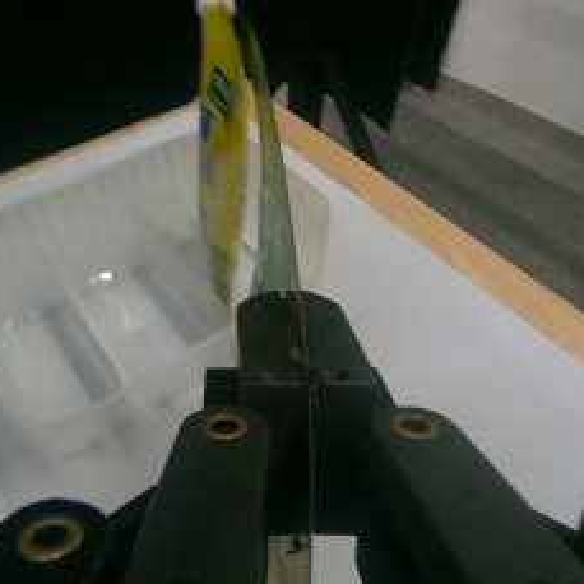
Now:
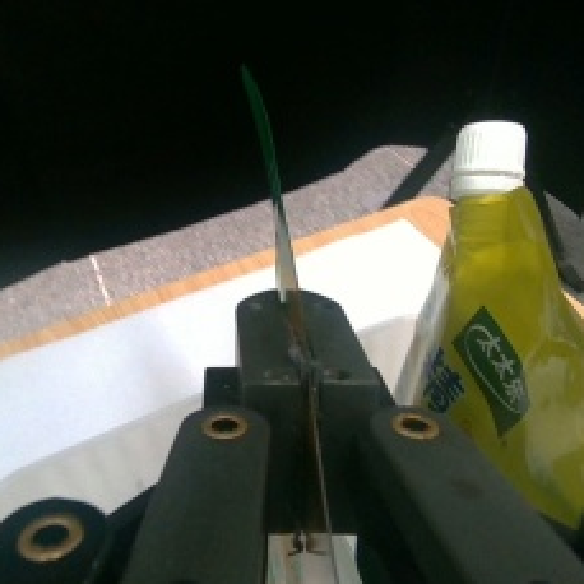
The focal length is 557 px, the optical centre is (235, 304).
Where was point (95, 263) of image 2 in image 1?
out of view
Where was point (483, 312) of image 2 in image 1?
[217, 65]
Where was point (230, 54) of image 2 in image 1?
out of view
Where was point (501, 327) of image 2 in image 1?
[225, 69]
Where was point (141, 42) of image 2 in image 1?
out of view
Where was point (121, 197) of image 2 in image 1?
out of view
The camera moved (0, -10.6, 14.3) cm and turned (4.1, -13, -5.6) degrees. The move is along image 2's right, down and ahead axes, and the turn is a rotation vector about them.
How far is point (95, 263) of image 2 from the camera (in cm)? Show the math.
Same point in image 1: out of view, so can't triangulate
Depth ≈ 152.8 cm
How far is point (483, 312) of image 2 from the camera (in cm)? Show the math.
Same point in image 1: (217, 65)
Lens distortion: small
Corrected for the turn = (217, 65) rotated by (-4.1, 13, 5.6) degrees = (365, 112)
Parallax in y = 112 − 312 = -200 px
Pixels from centre = 112 − 304 = -192 px
Depth = (focal length × move down − pixels from centre × move ahead) / parallax = (557 × (-10.6) − (-192) × 14.3) / (-200) = (-5904.2 − (-2745.6)) / (-200) = -3158.6 / (-200) = 15.8 cm
